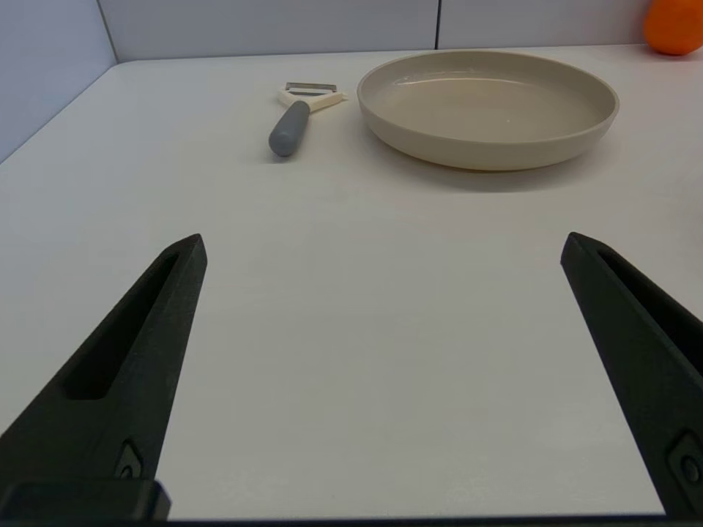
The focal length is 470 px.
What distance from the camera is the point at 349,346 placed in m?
0.231

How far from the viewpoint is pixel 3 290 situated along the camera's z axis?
0.272 meters

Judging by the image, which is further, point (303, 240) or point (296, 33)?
point (296, 33)

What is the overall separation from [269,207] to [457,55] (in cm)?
27.8

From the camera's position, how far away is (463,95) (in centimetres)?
45.2

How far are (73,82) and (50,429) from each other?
549mm

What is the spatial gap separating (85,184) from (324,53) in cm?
34.7

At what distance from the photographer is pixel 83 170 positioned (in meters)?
0.379

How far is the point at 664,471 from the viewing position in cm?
8.2

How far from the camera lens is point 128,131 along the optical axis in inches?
17.05

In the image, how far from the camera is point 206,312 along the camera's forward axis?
0.251 meters

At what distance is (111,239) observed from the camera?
1.002 feet

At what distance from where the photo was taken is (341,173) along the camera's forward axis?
0.359m

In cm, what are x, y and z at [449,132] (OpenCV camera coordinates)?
(8.2, -11.0, 39.6)

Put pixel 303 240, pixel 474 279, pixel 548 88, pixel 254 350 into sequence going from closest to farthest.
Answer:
pixel 254 350, pixel 474 279, pixel 303 240, pixel 548 88

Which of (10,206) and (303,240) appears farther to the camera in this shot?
(10,206)

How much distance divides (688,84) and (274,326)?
0.497 m

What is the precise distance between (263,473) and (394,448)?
0.053 meters

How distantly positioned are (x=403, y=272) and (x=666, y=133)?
0.949ft

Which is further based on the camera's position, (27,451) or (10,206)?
(10,206)

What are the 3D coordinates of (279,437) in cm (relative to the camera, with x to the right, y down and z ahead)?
(-3.0, 7.2, 19.5)

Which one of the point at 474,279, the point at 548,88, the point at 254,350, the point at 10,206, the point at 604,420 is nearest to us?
the point at 604,420

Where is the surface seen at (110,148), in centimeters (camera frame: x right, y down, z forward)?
(-20.7, -9.9, 40.7)
